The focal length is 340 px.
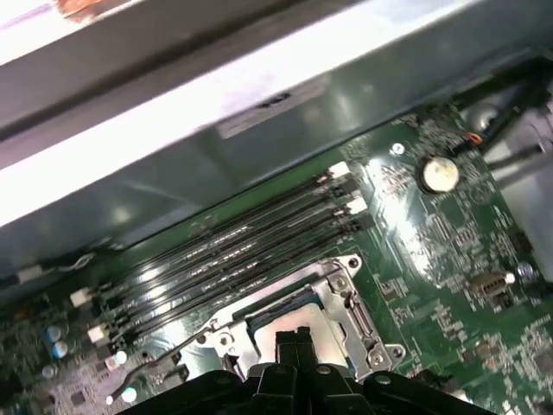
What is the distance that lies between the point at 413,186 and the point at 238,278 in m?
0.112

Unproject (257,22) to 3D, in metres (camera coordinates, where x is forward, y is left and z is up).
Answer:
(0.045, 0.002, 0.025)

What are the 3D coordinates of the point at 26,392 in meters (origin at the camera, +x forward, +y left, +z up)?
(0.185, 0.135, -0.099)

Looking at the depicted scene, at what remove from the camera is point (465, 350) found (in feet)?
0.630

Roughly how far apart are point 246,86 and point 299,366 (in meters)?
0.102

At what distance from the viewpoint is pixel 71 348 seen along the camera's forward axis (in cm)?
18.6

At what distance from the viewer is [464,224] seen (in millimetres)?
196

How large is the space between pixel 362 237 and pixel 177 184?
117 mm

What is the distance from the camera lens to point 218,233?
7.49 inches

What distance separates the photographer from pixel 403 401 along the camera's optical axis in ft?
0.317

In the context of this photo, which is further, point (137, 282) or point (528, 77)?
point (528, 77)

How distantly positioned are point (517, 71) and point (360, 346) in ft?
0.646

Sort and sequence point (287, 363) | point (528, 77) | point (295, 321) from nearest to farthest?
point (287, 363), point (295, 321), point (528, 77)

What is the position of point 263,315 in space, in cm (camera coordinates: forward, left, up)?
(18.6, 0.6, -5.6)

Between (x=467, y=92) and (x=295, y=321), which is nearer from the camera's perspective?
(x=295, y=321)

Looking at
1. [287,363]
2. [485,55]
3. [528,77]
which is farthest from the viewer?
[528,77]

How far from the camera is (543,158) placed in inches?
8.42

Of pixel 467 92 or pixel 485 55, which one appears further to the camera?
pixel 467 92

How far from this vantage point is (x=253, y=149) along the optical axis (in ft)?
0.384

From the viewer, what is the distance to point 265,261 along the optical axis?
0.624 ft

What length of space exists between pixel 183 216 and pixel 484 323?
180 millimetres

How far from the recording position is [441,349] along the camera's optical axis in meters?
0.192

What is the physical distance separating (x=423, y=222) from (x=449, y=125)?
0.193 feet
